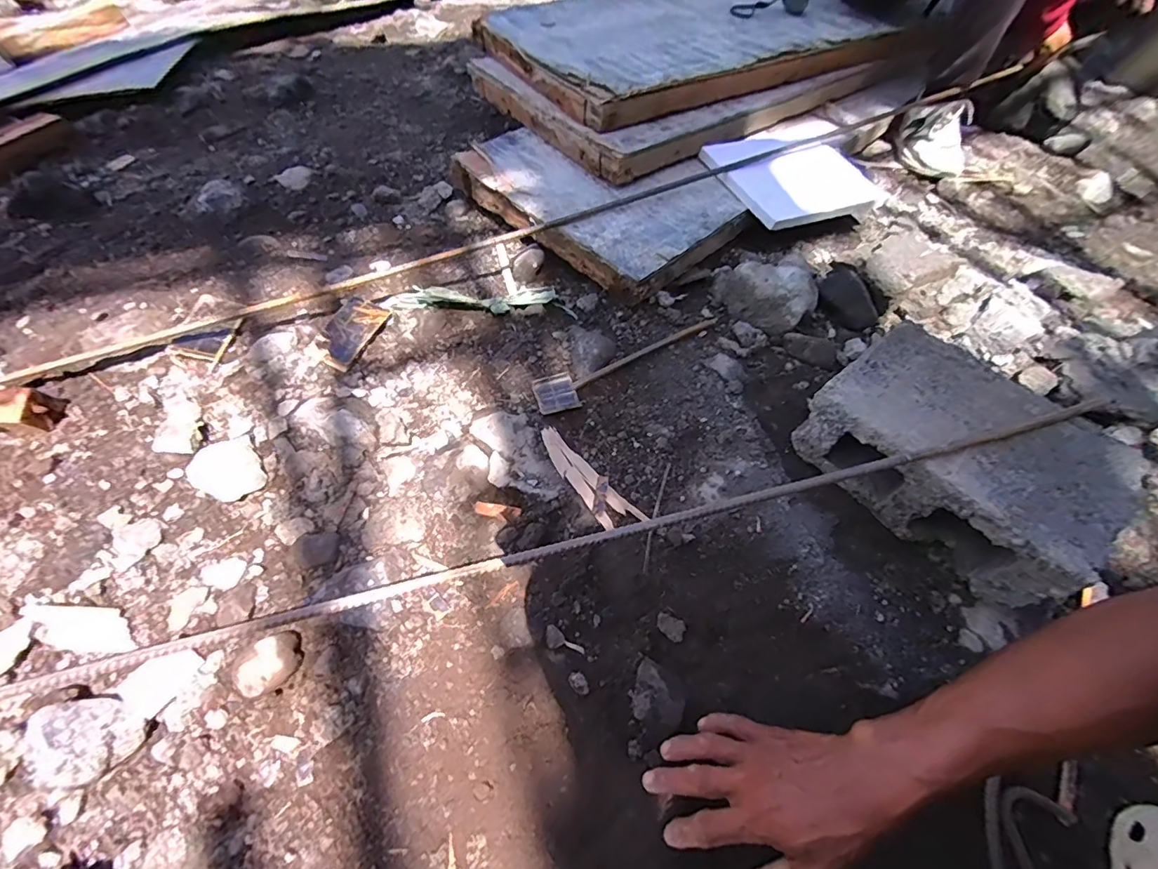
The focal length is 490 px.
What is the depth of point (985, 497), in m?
0.493
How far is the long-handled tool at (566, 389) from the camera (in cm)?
72.7
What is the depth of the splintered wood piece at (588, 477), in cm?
61.4
